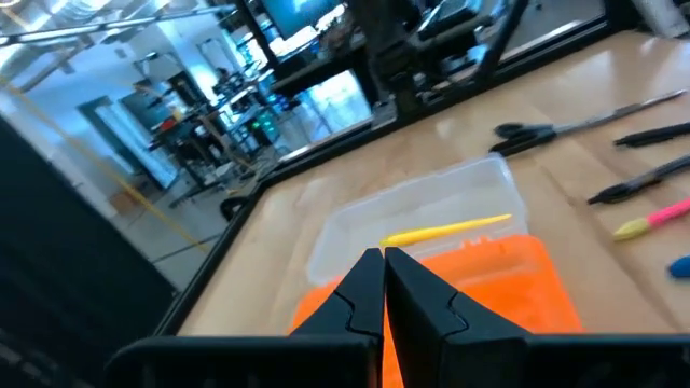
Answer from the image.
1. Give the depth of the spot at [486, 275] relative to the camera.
Close to 0.30 metres.
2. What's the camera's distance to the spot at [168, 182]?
I'd estimate 4.72 metres.
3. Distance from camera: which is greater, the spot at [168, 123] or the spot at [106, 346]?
I think the spot at [168, 123].
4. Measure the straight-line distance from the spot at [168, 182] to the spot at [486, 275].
About 5.11 metres, straight-line.
